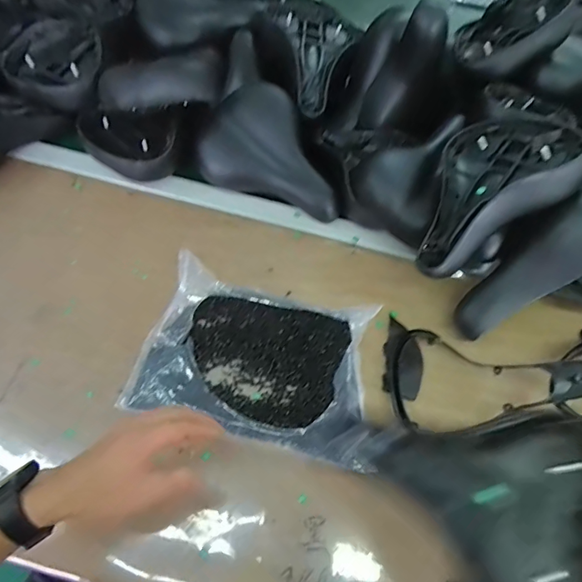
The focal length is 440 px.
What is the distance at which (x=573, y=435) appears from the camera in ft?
1.32

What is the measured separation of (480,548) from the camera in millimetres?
380

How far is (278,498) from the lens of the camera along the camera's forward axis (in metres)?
0.52

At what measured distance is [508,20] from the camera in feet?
2.46

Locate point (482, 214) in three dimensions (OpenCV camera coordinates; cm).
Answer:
(23.6, -9.4, 54.8)

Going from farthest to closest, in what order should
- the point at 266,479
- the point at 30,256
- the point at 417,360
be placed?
the point at 30,256 → the point at 417,360 → the point at 266,479

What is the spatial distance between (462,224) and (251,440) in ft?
1.24

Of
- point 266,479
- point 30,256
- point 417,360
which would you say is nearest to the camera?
point 266,479

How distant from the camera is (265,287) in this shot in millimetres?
660

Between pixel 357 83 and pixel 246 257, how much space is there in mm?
369

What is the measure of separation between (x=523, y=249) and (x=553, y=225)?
1.75 inches

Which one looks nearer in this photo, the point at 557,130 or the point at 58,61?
the point at 557,130

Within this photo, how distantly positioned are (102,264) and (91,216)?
0.302 feet

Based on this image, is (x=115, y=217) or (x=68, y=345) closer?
(x=68, y=345)

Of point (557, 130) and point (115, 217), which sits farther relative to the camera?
point (115, 217)

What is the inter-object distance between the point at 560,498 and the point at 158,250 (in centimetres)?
55.0

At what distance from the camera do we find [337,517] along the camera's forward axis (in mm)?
509

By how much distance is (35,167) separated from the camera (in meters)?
0.71

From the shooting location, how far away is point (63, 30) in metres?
0.69

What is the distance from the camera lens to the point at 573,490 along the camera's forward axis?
1.268 ft

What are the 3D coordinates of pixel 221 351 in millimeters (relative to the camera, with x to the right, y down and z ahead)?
(-92, 81, 590)

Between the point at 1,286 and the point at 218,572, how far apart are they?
48.0cm

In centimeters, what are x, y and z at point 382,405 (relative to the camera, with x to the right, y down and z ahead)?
(11.7, 14.6, 56.8)
